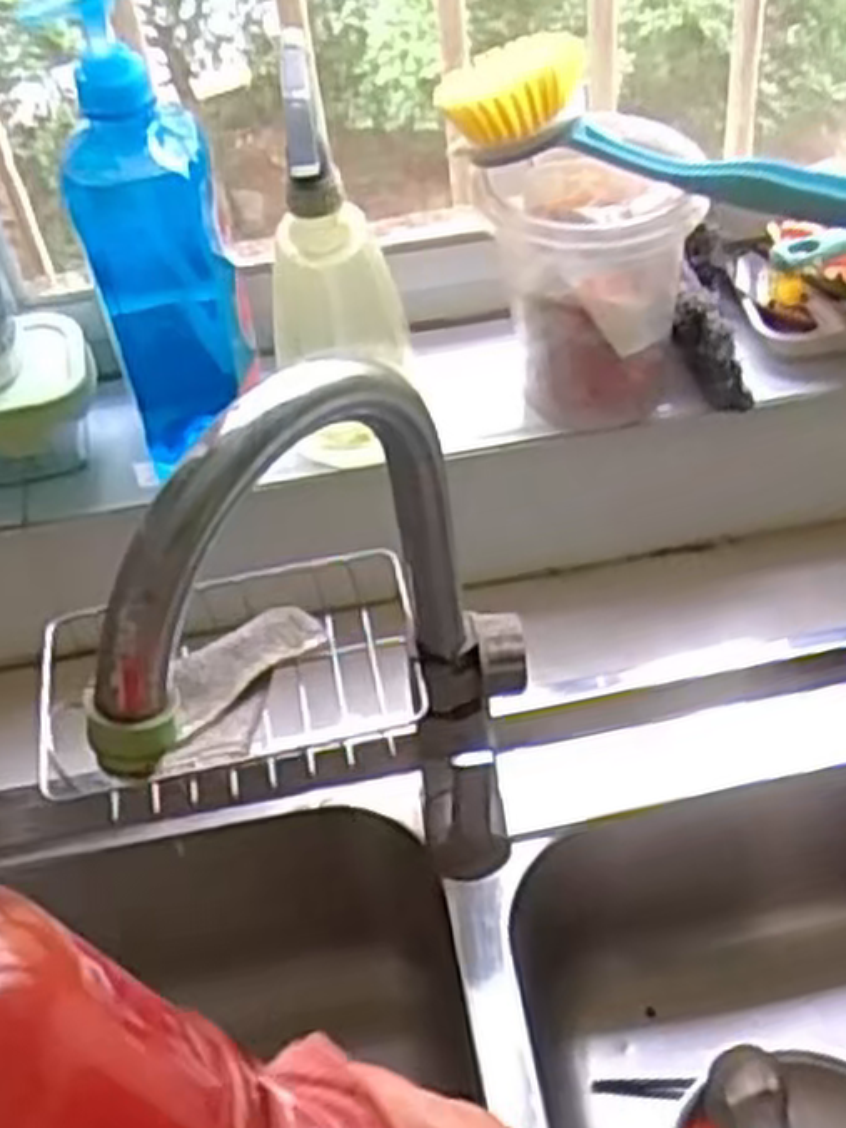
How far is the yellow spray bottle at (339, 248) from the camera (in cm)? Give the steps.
Opposite edges: (293, 27), (356, 466)
True size ≈ 24.5 cm
Size in the image = √((356 − 293)² + (466 − 27)²) = 443 px
Focal length ≈ 1260 px
Distance from the camera = focal length × true size / size in the image = 1260 × 24.5 / 443 = 69.7 cm
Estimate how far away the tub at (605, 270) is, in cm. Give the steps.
Opposite edges: (595, 114), (593, 431)
True size ≈ 18.1 cm
Size in the image = √((595 − 593)² + (431 − 114)²) = 317 px
Distance from the camera = focal length × true size / size in the image = 1260 × 18.1 / 317 = 71.9 cm
